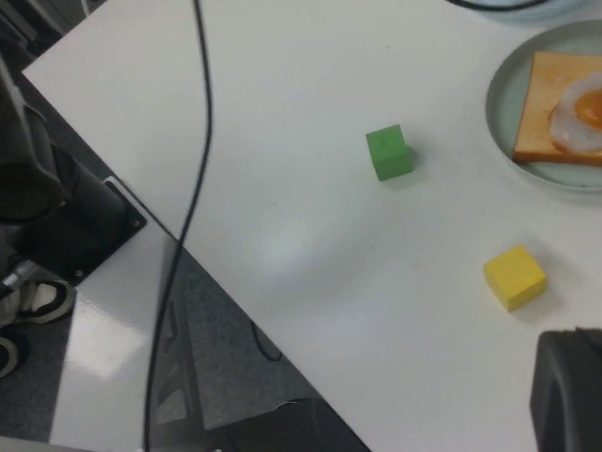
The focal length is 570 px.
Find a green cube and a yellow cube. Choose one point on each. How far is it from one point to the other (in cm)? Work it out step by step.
Green cube: pixel (389, 152), depth ≈ 52.9 cm
Yellow cube: pixel (515, 277), depth ≈ 44.9 cm
Difference in the image plane ≈ 14.5 cm
Depth difference = 52.9 - 44.9 = 8.0 cm
Straight-line distance = sqrt(difference in the image plane^2 + depth difference^2) = sqrt(14.5^2 + 8.0^2) = 16.6 cm
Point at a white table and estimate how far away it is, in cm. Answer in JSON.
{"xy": [311, 250], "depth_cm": 55.0}
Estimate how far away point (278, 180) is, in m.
0.598
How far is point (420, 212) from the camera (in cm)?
53.7
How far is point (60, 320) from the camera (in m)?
1.678
